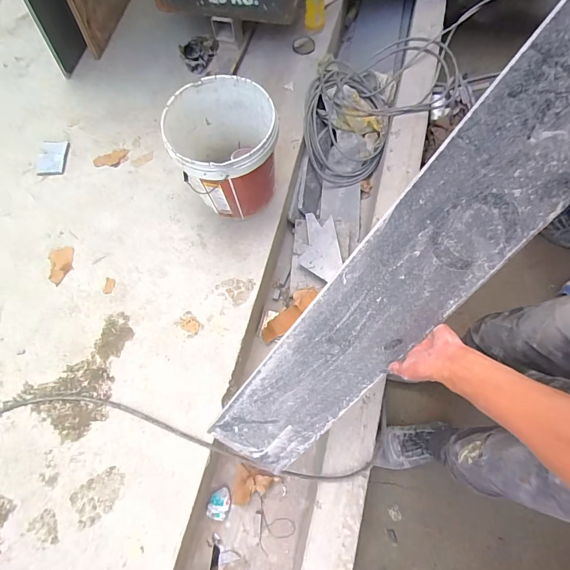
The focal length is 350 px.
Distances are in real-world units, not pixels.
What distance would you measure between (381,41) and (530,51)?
1.278 metres

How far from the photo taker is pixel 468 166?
1.599ft

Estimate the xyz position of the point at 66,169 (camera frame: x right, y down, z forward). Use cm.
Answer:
(-83.9, -44.5, 135.6)

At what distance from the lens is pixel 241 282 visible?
1149mm

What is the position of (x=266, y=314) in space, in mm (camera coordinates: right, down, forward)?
(-68, 107, 1282)

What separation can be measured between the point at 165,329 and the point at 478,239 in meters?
0.915

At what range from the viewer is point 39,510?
977mm

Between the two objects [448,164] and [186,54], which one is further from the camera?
[186,54]

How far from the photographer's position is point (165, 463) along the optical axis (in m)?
0.980

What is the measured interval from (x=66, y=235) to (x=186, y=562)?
1.138 metres

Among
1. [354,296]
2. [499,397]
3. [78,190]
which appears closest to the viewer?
[499,397]

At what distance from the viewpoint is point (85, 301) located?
3.788ft

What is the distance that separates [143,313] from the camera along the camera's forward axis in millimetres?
1138

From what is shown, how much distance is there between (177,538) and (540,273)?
1496 millimetres

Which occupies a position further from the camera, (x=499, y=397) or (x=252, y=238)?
(x=252, y=238)

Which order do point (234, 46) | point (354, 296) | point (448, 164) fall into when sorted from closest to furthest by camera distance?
1. point (448, 164)
2. point (354, 296)
3. point (234, 46)

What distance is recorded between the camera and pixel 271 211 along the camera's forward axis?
4.059 ft

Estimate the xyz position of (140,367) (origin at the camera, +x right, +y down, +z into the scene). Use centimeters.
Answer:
(-44.1, 25.2, 107.7)

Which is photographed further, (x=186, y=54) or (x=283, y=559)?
(x=186, y=54)

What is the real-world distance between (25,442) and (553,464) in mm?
1275

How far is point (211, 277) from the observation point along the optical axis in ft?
3.815

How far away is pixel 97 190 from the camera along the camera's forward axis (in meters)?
1.305

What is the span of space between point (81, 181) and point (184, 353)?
796mm
